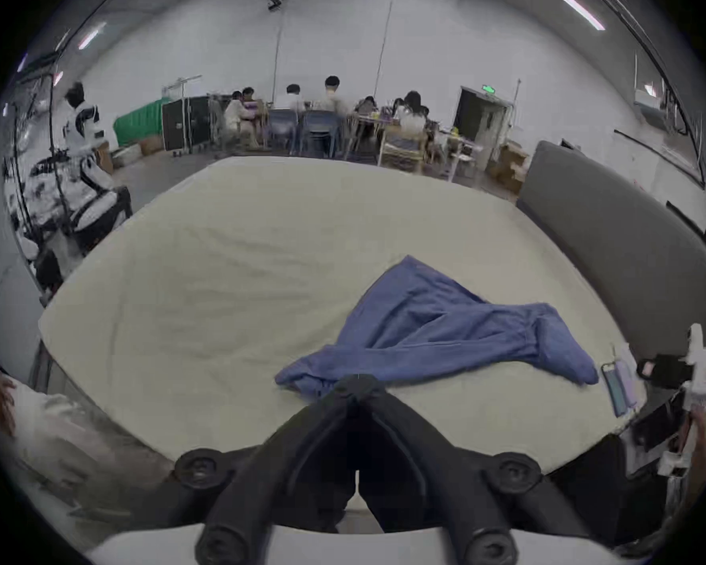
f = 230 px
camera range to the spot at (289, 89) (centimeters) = 249.9
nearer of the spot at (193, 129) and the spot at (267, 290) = spot at (267, 290)
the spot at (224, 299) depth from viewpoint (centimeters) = 39.8
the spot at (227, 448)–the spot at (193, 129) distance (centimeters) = 569.9
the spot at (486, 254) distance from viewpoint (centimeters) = 64.9
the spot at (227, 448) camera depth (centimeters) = 21.7
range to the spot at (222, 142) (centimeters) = 280.0
